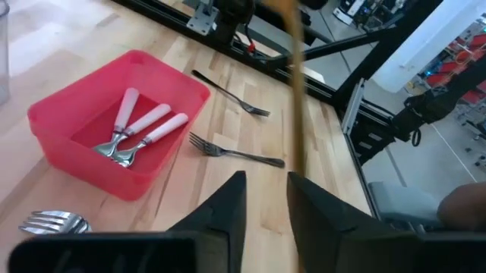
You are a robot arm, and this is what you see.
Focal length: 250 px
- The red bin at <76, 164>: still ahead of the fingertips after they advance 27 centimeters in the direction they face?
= no
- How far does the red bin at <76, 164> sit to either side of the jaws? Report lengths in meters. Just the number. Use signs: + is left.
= 0.177
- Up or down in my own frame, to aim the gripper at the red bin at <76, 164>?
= down
